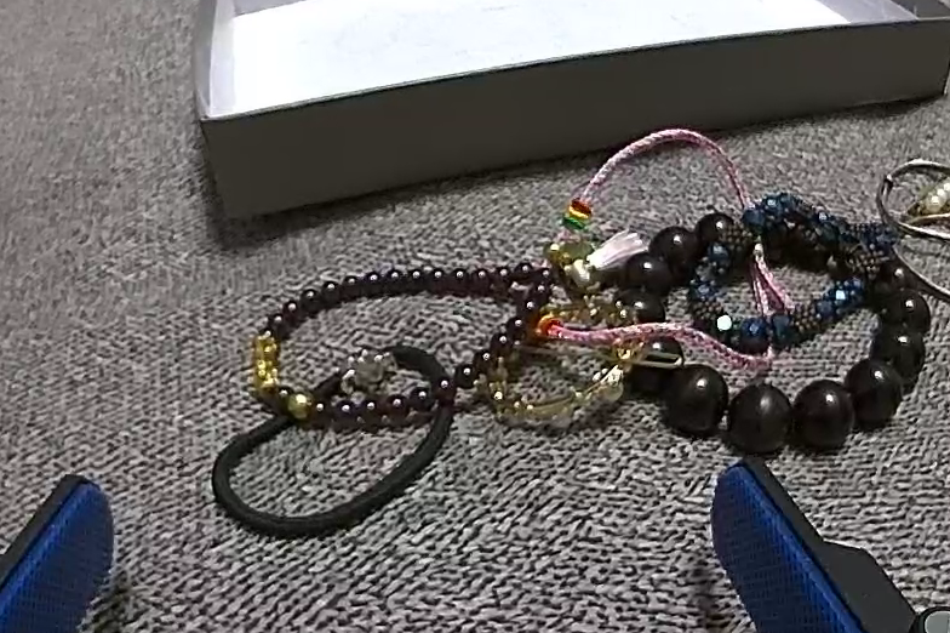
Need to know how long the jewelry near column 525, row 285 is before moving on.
2.6 inches
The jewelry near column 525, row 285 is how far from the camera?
7.3 inches
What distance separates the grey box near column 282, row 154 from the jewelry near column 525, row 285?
3.1 inches
